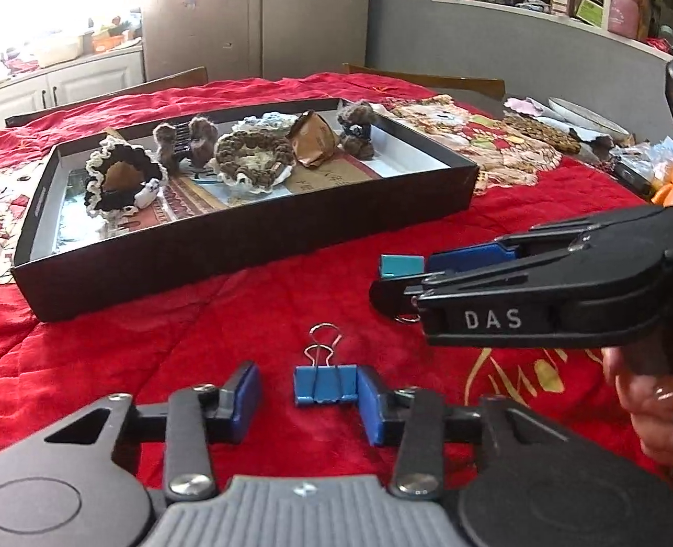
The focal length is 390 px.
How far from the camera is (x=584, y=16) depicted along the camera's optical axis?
724mm

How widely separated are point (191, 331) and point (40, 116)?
754 mm

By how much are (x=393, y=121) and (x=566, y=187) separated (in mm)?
214

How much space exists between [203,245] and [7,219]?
0.231 m

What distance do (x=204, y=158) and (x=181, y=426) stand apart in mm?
264

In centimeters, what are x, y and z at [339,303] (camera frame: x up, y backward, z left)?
(-1.6, -21.0, -0.1)

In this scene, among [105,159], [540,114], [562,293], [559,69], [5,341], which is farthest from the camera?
[559,69]

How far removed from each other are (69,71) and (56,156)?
5.119 feet

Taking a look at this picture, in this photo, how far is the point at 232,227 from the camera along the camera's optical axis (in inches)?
8.11

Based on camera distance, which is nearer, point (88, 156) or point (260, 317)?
point (260, 317)

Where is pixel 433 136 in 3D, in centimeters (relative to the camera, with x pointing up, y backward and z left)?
(16.6, -44.7, -12.0)

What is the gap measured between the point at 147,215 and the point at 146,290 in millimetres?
86

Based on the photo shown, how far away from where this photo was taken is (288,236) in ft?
0.752

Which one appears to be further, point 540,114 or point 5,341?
point 540,114

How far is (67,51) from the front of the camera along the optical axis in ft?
4.225

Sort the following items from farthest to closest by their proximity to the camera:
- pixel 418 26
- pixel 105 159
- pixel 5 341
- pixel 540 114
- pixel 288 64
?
pixel 288 64, pixel 418 26, pixel 540 114, pixel 105 159, pixel 5 341

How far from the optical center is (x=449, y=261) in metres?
0.202

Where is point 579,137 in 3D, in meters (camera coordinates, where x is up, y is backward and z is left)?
(0.269, -0.634, -0.491)

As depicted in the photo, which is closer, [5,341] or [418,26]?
[5,341]

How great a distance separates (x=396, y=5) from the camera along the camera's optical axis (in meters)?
1.319

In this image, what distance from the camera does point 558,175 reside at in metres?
0.408

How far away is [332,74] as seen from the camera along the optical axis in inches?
27.70

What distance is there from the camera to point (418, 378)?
174 mm
